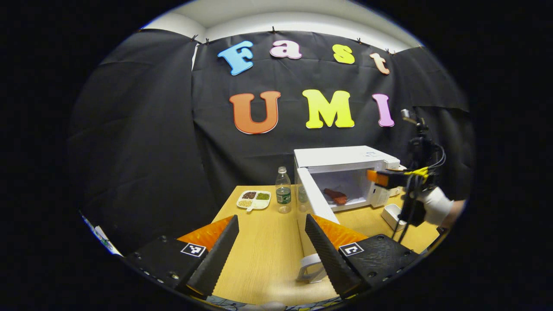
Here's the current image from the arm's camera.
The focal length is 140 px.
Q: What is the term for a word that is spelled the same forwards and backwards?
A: A palindrome
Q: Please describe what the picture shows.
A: The picture shows a fisheye view past two gripper fingers towards a table with a bottle, a divided dish and an open microwave, with large colourful letters on a dark curtain behind and another gripper device on the right.
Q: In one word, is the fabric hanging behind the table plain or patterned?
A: Plain
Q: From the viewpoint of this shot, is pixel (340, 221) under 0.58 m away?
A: yes
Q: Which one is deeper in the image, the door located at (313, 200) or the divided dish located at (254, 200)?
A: the divided dish
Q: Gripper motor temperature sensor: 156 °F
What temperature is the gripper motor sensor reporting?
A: The gripper motor sensor is reporting a temperature of 156 °F.
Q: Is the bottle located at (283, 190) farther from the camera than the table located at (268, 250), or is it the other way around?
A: the bottle
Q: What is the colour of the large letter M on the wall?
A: Yellow-green
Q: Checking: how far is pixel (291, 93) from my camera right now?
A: approx. 0.773 m
